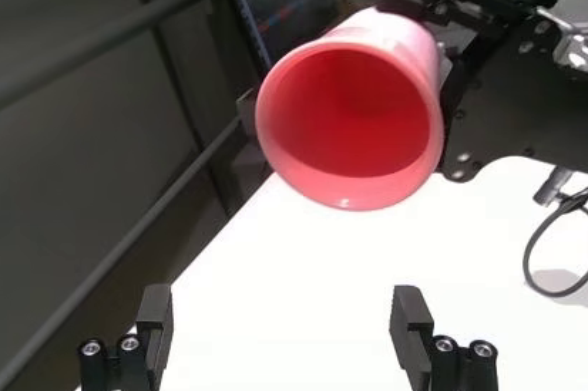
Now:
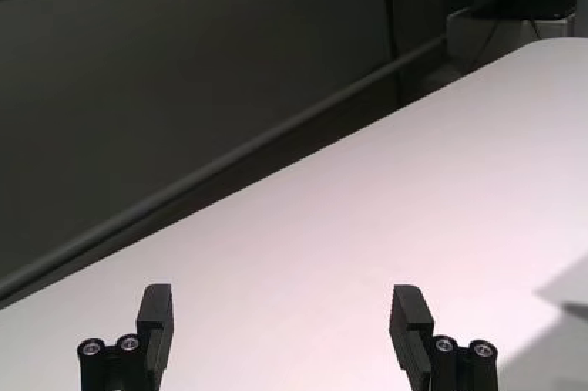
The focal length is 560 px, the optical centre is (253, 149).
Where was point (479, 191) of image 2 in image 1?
[311, 309]
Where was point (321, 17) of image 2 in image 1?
[121, 130]
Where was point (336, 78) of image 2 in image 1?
[153, 182]
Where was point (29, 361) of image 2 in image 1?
out of view
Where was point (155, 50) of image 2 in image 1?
out of view
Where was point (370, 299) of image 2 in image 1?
out of view
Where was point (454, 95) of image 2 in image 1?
[265, 203]
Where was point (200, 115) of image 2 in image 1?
[23, 269]
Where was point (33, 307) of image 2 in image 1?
out of view
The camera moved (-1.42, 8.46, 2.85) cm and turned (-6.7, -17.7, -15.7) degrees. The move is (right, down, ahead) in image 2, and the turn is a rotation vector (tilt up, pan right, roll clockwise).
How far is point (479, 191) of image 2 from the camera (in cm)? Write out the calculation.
In image 1: (311, 309)
Lens distortion: small
Corrected for the turn = (311, 309) rotated by (6.7, 17.7, 15.7) degrees = (451, 284)
Disparity in y = 284 - 191 = 93 px
Pixels from centre = 284 - 149 = 135 px
Depth = (focal length * move down - pixels from centre * move ahead) / disparity = (560 * 8.46 - 135 * 2.85) / 93 = (4737.6 - 384.75) / 93 = 4352.85 / 93 = 46.8 cm
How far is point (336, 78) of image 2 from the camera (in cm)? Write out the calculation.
In image 1: (153, 182)
Lens distortion: small
Corrected for the turn = (153, 182) rotated by (6.7, 17.7, 15.7) degrees = (329, 112)
Disparity in y = 112 - 78 = 34 px
Pixels from centre = 112 - 149 = -37 px
Depth = (focal length * move down - pixels from centre * move ahead) / disparity = (560 * 8.46 - (-37) * 2.85) / 34 = (4737.6 - (-105.45)) / 34 = 4843.05 / 34 = 142.4 cm
